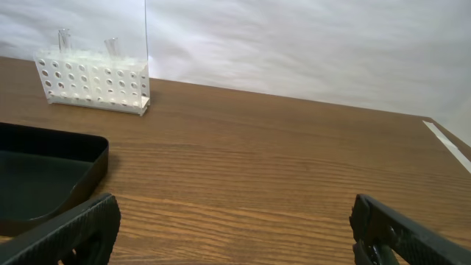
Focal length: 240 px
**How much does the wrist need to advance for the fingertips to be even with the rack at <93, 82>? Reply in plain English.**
Along the tool axis, the rack at <93, 82> sits beyond the tool tip by 0.32 metres.

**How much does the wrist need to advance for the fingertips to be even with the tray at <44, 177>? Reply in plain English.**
Along the tool axis, the tray at <44, 177> sits beyond the tool tip by 0.14 metres.

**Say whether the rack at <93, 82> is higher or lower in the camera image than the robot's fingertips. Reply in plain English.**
In the camera image, the rack at <93, 82> appears higher than the robot's fingertips.

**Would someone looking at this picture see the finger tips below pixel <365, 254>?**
Nope.

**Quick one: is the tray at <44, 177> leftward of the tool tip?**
Yep.

